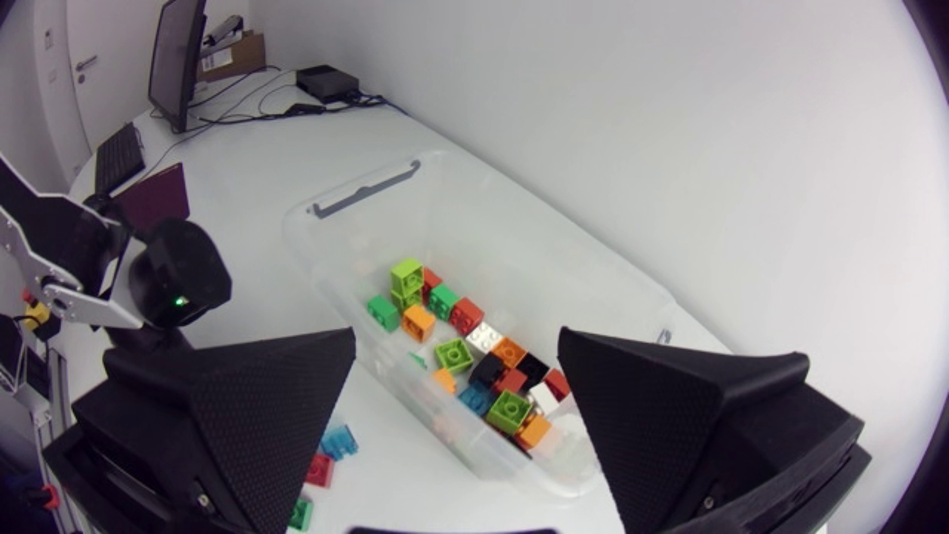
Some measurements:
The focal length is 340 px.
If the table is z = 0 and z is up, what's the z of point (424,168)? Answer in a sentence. It's 16.4 centimeters up.
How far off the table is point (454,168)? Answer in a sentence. It's 16.9 centimeters up.
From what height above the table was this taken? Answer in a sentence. The camera is at 34.2 centimeters.
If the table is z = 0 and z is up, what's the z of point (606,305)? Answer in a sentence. It's 13.5 centimeters up.
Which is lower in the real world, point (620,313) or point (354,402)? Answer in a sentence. Point (354,402) is lower.
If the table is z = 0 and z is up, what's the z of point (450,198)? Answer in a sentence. It's 13.7 centimeters up.
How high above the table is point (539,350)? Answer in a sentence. It's 3.6 centimeters up.
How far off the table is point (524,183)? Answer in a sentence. It's 0.0 centimeters up.
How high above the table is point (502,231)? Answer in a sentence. It's 13.7 centimeters up.
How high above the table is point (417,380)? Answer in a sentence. Its height is 17.5 centimeters.
